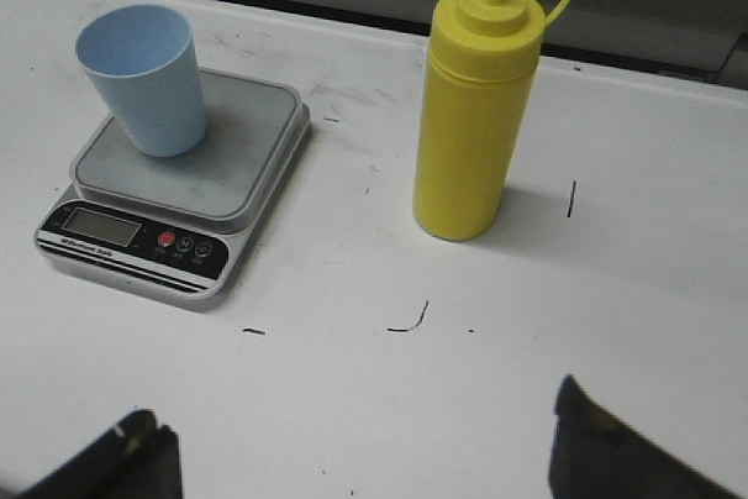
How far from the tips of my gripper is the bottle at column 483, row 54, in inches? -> 10.2
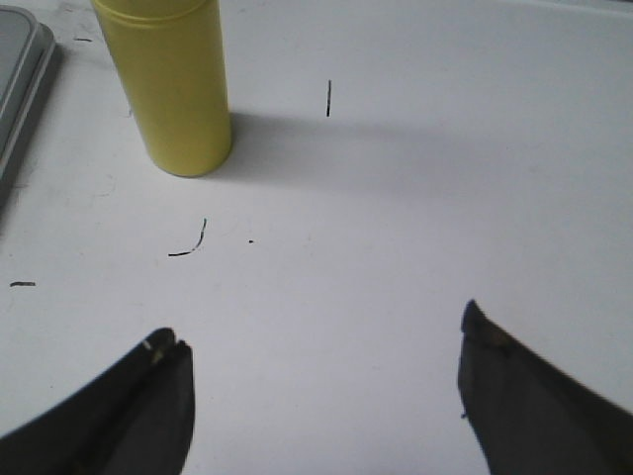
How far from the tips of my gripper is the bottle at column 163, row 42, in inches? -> 7.8
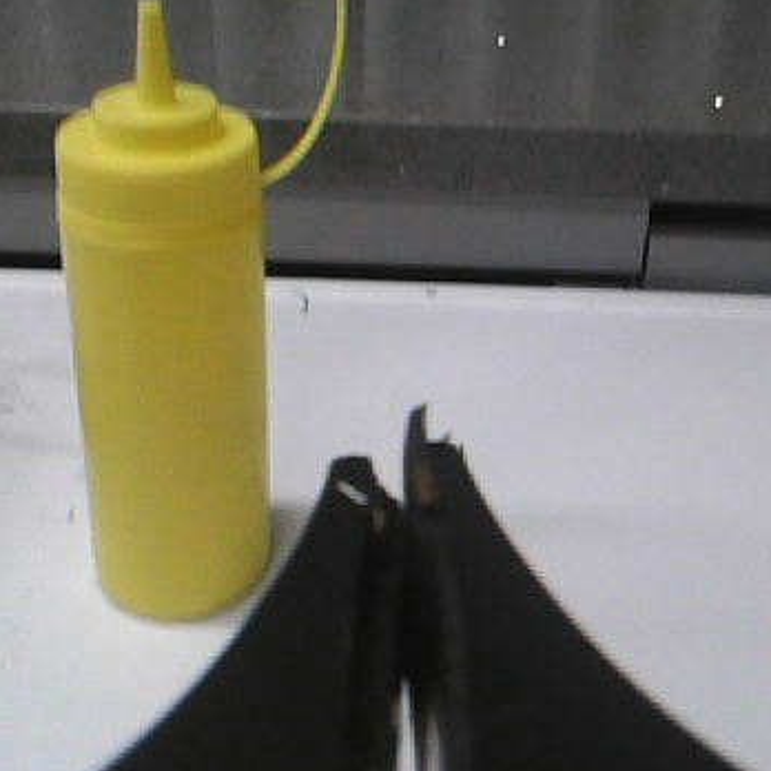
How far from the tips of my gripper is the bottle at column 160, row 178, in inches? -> 8.4
